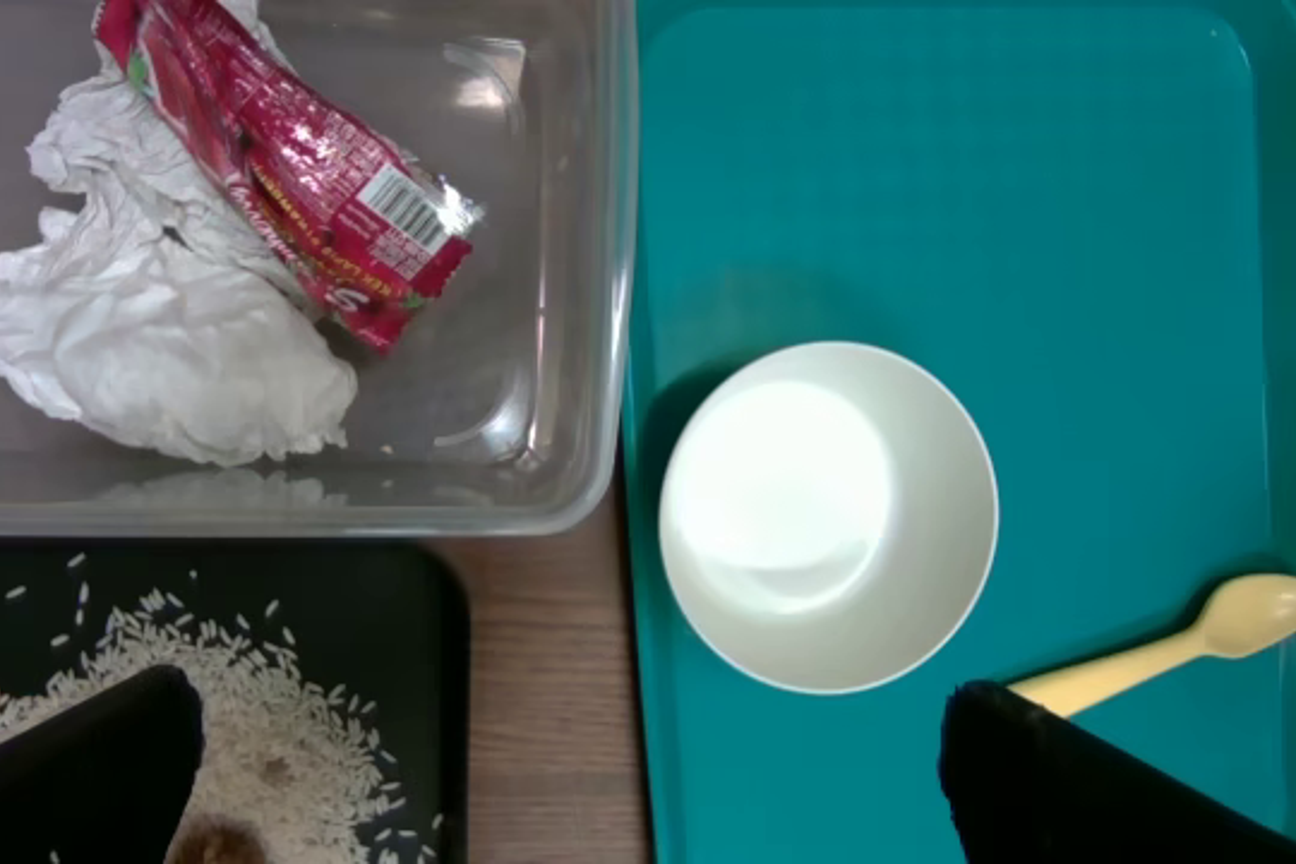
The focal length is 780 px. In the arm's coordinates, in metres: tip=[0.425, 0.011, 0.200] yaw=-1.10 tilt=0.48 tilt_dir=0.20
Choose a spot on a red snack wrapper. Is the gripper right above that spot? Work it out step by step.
Red snack wrapper: at (366, 224)
Where the gripper would land: (498, 528)
Offset right in the picture ≈ -0.047 m
Offset up in the picture ≈ 0.106 m
Picture right, in the arm's axes = (cos(yaw), sin(yaw)) = (cos(-1.10), sin(-1.10)) = (0.454, -0.891)
Picture up, in the arm's axes = (-sin(yaw), cos(yaw)) = (0.891, 0.454)
Move = offset right × picture right + offset up × picture up = -0.047 × (0.454, -0.891) + 0.106 × (0.891, 0.454) = (0.073, 0.090) m
Target = tip + move = (0.425, 0.011) + (0.073, 0.090) = (0.498, 0.101) m
Length of the move = √(0.073² + 0.090²) = 0.116 m
Lined up (within 0.02 m)? 0.116 ≥ 0.02, so no
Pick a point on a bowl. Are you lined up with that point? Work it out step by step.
Bowl: at (829, 483)
Where the gripper would land: (498, 528)
Offset right in the picture ≈ 0.128 m
Offset up in the picture ≈ 0.018 m
Picture right, in the arm's axes = (cos(yaw), sin(yaw)) = (cos(-1.10), sin(-1.10)) = (0.454, -0.891)
Picture up, in the arm's axes = (-sin(yaw), cos(yaw)) = (0.891, 0.454)
Move = offset right × picture right + offset up × picture up = 0.128 × (0.454, -0.891) + 0.018 × (0.891, 0.454) = (0.074, -0.106) m
Target = tip + move = (0.425, 0.011) + (0.074, -0.106) = (0.499, -0.095) m
Length of the move = √(0.074² + (-0.106)²) = 0.129 m
Lined up (within 0.02 m)? 0.129 ≥ 0.02, so no
